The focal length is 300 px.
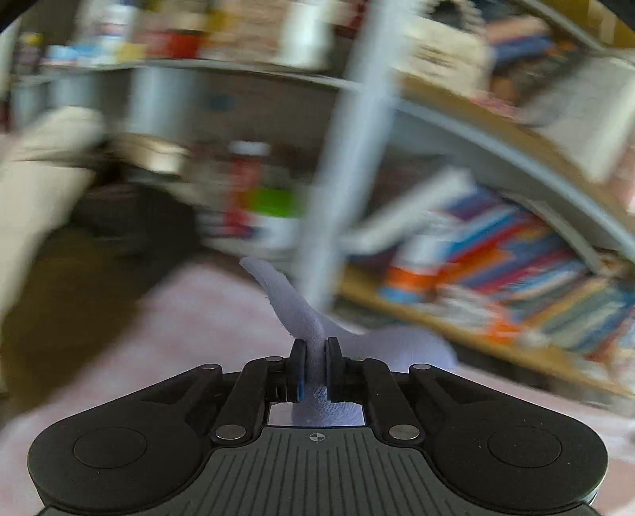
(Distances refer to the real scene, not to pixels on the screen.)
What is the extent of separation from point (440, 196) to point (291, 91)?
1.454 feet

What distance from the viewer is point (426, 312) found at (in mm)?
401

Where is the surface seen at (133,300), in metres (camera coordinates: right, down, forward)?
(-0.201, 0.028, 0.276)

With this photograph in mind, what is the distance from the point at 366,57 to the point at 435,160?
146mm

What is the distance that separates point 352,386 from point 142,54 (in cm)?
65.7

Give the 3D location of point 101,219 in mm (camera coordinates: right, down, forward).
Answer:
(-270, -67, 292)

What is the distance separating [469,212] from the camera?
38.4cm

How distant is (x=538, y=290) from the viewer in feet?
1.314

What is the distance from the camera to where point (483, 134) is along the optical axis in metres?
0.361

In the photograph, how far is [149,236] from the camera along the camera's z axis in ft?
1.107

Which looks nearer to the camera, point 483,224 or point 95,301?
point 95,301

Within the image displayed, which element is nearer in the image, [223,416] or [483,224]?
[223,416]

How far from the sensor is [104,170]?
0.982ft

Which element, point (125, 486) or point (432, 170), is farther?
point (432, 170)

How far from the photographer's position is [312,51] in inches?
10.89

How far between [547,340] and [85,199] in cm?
77.7

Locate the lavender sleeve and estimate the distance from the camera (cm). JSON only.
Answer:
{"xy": [293, 305], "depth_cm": 15.7}

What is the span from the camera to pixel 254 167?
15.04 inches
